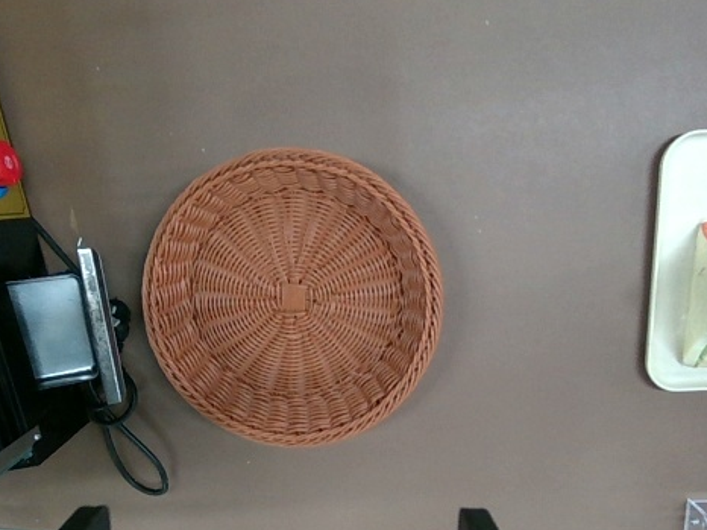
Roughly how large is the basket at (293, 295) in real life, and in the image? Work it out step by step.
Real size ≈ 28.8 cm
Opposite edges: (144, 297), (442, 297)
Apparent size = 442 - 144 = 298 px
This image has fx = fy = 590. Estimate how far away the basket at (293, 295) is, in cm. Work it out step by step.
Distance = focal length * real size / apparent size = 590 * 28.8 / 298 = 57.0 cm
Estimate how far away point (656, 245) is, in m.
0.59
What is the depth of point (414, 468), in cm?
66.3
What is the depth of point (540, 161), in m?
0.58
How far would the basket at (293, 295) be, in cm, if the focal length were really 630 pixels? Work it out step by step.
Distance = focal length * real size / apparent size = 630 * 28.8 / 298 = 60.9 cm
